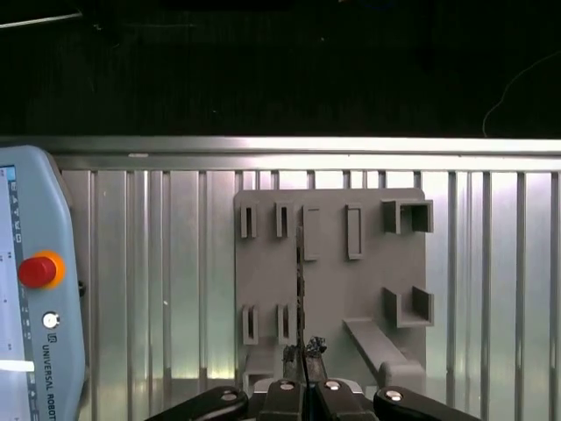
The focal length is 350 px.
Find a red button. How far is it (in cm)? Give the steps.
Location: (39, 271)
Endpoints: (37, 257), (37, 288)
Size in the image = 288 − 257 = 31 px
Real size ≈ 2.9 cm
Depth = focal length × real size ÷ size in the image = 350 × 2.9 ÷ 31 = 32.7 cm
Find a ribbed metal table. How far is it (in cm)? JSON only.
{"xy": [500, 290], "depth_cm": 38.8}
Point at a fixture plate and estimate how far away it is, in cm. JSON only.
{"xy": [333, 290], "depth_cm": 37.7}
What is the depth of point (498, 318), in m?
0.389
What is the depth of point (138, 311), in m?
0.379
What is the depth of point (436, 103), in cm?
115.9
